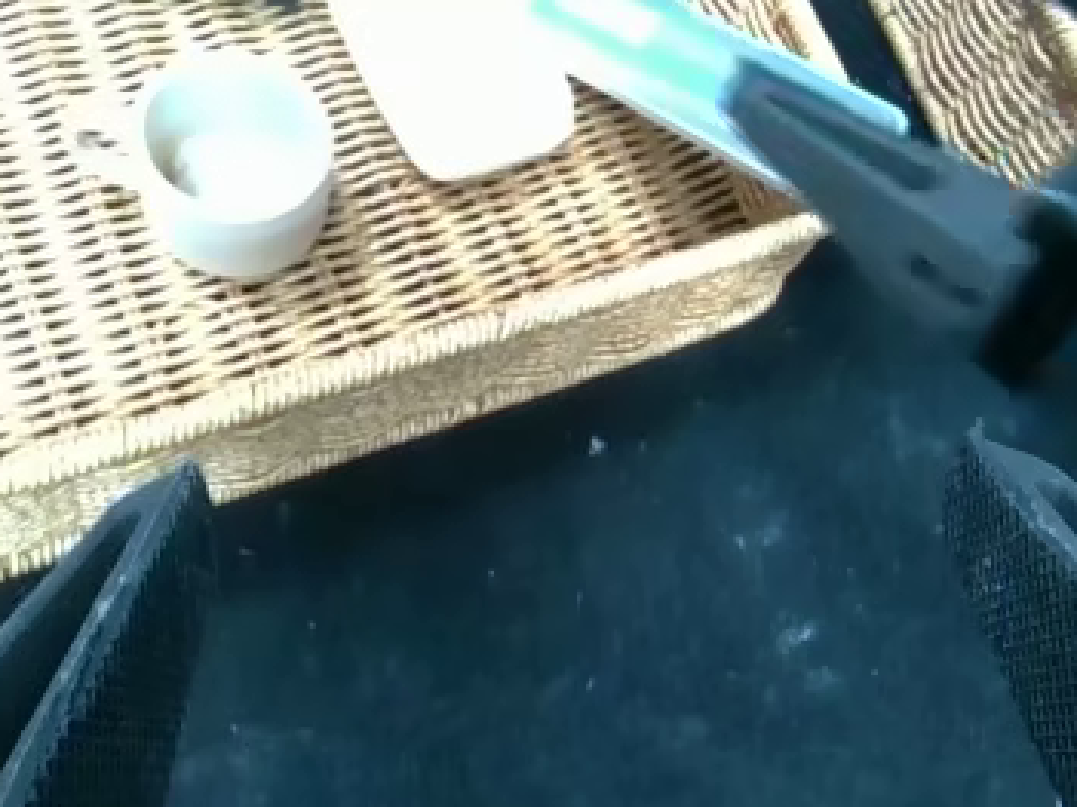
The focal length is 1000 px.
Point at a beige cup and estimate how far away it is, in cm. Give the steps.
Position in the image: (216, 148)
Edge pixels: (146, 203), (327, 120)
Span in pixels = sqrt((327 - 146)^2 + (203 - 120)^2) = 199 px
Real span: about 5.5 cm
Depth = focal length * real span / span in pixels = 1000 * 5.5 / 199 = 27.6 cm
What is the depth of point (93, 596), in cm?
9.6
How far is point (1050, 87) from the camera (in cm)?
34.3
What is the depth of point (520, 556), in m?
0.308
